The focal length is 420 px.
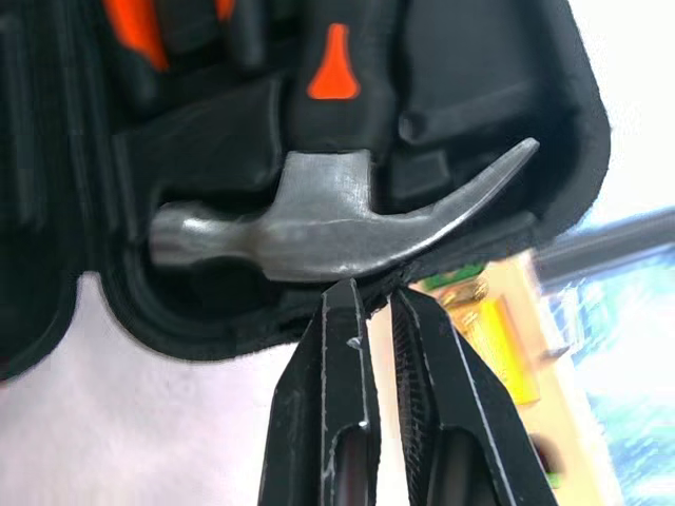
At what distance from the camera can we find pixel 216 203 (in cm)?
12.4

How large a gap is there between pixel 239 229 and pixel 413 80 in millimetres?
65

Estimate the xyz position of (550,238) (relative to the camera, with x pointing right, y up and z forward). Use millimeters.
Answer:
(57, 4, 106)

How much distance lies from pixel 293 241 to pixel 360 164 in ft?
0.092

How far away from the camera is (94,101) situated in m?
0.125

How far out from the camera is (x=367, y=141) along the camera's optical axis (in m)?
0.114

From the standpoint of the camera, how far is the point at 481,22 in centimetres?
11.6

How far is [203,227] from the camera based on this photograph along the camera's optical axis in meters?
0.120

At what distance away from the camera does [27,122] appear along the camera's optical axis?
0.110 m

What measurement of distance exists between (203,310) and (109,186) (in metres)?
0.045

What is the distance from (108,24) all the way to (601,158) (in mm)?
148

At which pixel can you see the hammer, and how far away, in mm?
(316, 227), 110 mm

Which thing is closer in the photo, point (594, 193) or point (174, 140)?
point (594, 193)

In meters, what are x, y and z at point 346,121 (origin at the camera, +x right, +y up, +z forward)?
(0.005, 0.036, 0.115)

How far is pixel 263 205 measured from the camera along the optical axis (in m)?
0.123

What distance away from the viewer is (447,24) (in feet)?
0.386

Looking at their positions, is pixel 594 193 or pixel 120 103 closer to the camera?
pixel 594 193
